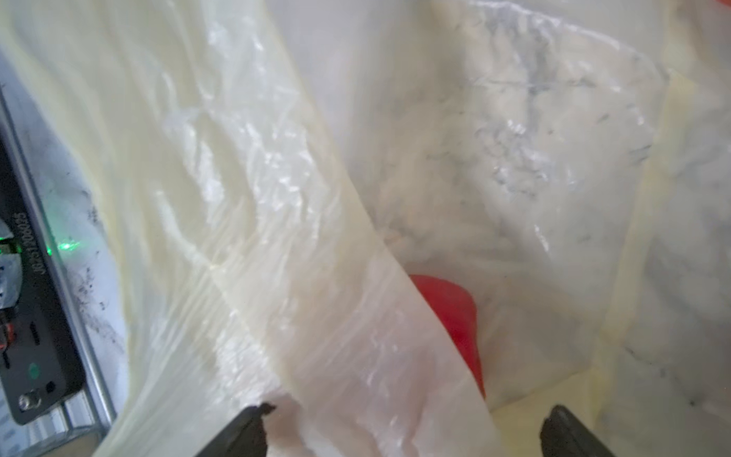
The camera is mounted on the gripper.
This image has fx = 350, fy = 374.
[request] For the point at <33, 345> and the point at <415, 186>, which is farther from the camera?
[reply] the point at <33, 345>
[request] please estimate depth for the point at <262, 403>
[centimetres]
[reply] 14.8 centimetres
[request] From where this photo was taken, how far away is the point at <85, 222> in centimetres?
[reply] 25.0 centimetres
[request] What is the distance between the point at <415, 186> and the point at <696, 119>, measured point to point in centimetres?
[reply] 10.6 centimetres
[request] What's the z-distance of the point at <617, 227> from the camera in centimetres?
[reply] 12.3 centimetres
